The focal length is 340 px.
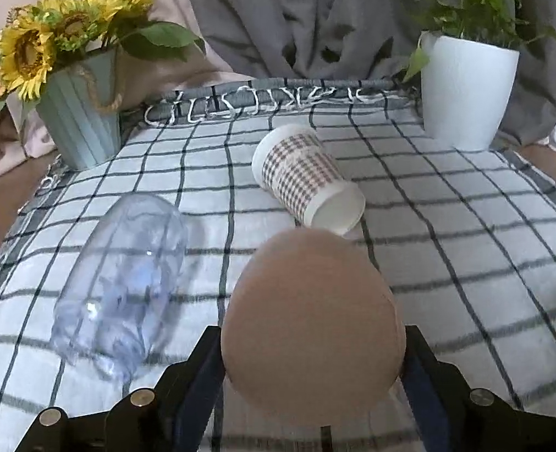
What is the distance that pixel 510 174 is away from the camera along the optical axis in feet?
1.137

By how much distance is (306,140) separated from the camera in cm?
28.7

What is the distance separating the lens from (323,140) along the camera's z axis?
44.1 centimetres

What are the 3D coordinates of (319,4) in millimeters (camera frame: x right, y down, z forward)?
(57, -359, 459)

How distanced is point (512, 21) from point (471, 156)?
20.5cm

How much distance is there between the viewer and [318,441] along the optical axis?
5.83 inches

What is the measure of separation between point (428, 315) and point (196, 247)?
19.1 cm

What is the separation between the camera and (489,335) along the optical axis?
0.184 metres

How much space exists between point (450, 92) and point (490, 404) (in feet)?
1.375

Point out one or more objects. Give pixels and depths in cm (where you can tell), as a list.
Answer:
- leafy green plant (478, 7): 30.3 cm
- clear plastic cup (123, 290)
- pale green pot (82, 114): 39.7 cm
- white pot (467, 92): 36.0 cm
- patterned paper cup (307, 180): 25.9 cm
- tan cup (313, 318): 9.7 cm

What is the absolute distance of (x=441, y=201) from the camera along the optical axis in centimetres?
31.1

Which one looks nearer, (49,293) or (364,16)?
(49,293)

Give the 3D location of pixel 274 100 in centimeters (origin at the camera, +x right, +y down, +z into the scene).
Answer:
(-0.9, -21.0, 54.1)

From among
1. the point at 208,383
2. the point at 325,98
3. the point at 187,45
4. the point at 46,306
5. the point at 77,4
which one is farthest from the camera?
the point at 325,98

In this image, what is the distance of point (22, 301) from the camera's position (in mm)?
241

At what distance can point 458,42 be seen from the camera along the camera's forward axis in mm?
322

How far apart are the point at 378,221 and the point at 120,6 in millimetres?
412

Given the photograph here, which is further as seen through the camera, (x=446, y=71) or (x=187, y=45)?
(x=187, y=45)
